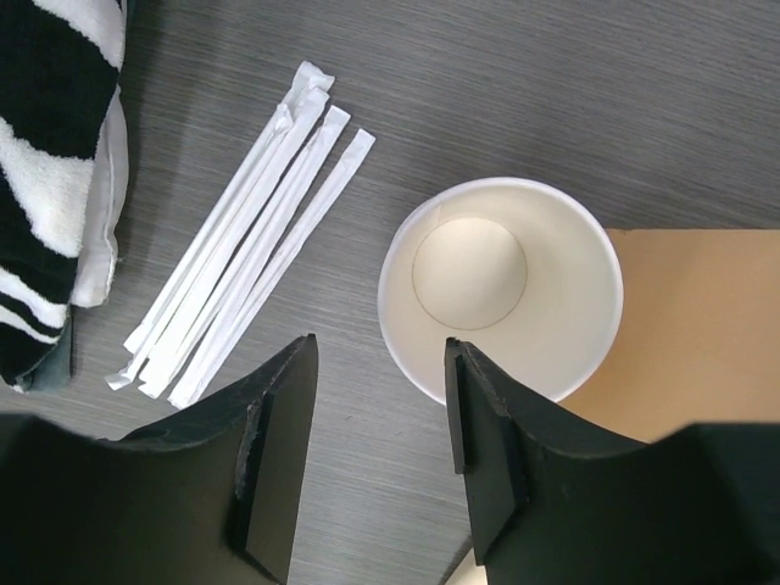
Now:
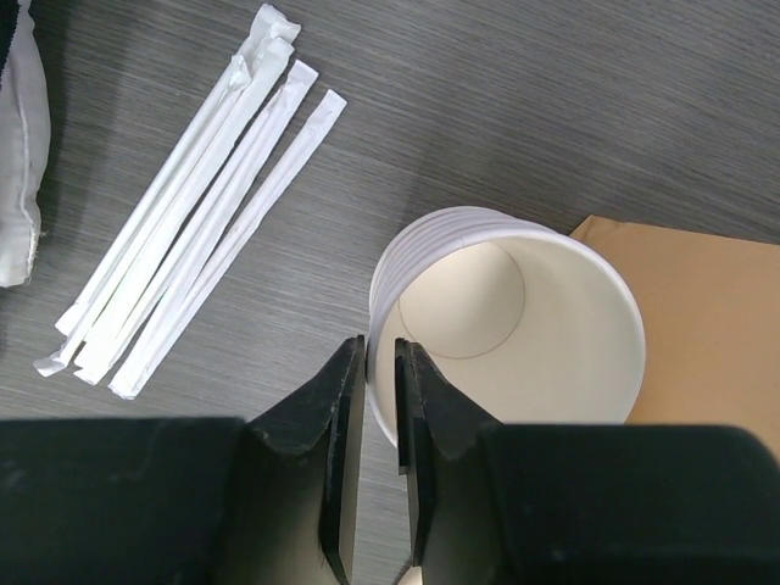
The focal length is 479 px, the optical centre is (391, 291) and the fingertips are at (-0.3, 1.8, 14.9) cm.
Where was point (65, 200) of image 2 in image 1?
[136, 233]
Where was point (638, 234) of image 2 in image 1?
[643, 237]
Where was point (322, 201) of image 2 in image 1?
[356, 226]
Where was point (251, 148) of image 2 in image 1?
[293, 181]
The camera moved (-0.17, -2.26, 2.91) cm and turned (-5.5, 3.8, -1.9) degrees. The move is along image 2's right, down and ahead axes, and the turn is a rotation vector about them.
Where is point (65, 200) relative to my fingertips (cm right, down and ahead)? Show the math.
In image 1: (136, 233)
Lens distortion: small
Without the rotation = (136, 233) rotated by (5.5, -3.8, 1.9) degrees = (92, 173)
Parallax in x = 92 - 65 = 27 px
Pixels from centre = 92 - 391 = -299 px
Depth = (focal length * move right - pixels from centre * move ahead) / parallax = (479 * (-0.17) - (-299) * 2.91) / 27 = (-81.43 - (-870.09)) / 27 = 788.66 / 27 = 29.2 cm
Right of the camera: about -20.2 cm
Down from the camera: about -5.7 cm
Offset = (right, down, depth) - fingertips = (-20.2, -5.7, 29.2) - (-0.3, 1.8, 14.9) = (-19.9, -7.5, 14.3) cm
Would the fingertips close on that exact spot? no
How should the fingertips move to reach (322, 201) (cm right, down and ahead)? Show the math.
In image 1: (356, 226)
Lens distortion: small
Without the rotation = (356, 226) rotated by (5.5, -3.8, 1.9) degrees = (326, 176)
Parallax in y = 176 - 201 = -25 px
Pixels from centre = 176 - 291 = -115 px
Depth = (focal length * move down - pixels from centre * move ahead) / parallax = (479 * (-2.26) - (-115) * 2.91) / (-25) = (-1082.54 - (-334.65)) / (-25) = -747.89 / (-25) = 29.9 cm
Right of the camera = (x - centre x) * depth / focal length = (322 - 391) * 29.9 / 479 = -4.3 cm
Down from the camera = (y - centre y) * depth / focal length = (201 - 291) * 29.9 / 479 = -5.6 cm
Offset = (right, down, depth) - fingertips = (-4.3, -5.6, 29.9) - (-0.3, 1.8, 14.9) = (-4.0, -7.4, 15.0) cm
Would the fingertips close on that exact spot? no
